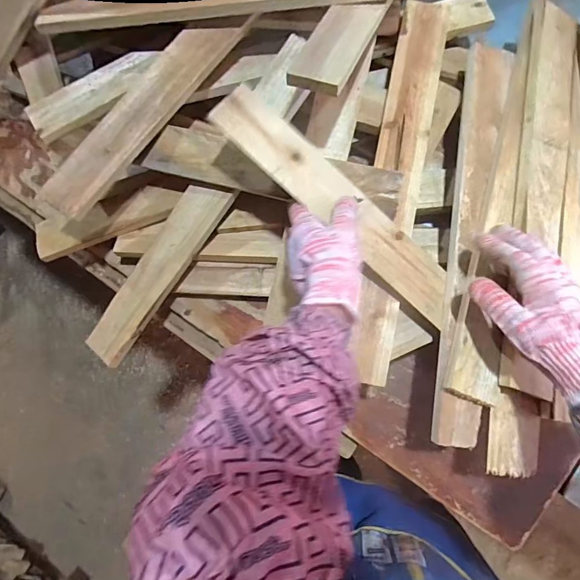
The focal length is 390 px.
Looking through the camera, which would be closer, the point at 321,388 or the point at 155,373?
the point at 321,388

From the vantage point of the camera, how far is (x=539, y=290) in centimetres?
35.2

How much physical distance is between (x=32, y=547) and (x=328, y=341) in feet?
4.388

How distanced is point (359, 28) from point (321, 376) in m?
0.393

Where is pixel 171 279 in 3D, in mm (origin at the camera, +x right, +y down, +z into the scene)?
(-163, -14, 538)

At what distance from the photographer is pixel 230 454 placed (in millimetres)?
263

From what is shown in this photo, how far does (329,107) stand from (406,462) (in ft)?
1.559

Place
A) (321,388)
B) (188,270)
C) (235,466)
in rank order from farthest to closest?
(188,270)
(321,388)
(235,466)

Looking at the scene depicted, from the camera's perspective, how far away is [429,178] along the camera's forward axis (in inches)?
20.57

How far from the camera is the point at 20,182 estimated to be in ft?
2.187

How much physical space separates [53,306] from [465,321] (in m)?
1.397

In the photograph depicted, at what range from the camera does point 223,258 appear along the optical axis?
553 mm

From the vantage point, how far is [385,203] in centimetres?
45.1

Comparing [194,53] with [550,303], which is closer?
[550,303]

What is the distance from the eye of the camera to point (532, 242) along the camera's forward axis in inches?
15.14

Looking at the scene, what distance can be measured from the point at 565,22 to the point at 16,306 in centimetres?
160.2

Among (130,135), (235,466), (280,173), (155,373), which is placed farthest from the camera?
(155,373)

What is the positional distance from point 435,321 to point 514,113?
273 millimetres

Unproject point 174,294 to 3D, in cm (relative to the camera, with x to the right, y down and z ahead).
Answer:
(-16.8, 0.7, 57.1)

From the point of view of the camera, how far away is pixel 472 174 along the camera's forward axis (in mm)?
466

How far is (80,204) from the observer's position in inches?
19.00

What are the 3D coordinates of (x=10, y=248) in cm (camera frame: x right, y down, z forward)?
(-106.6, -15.6, 150.3)
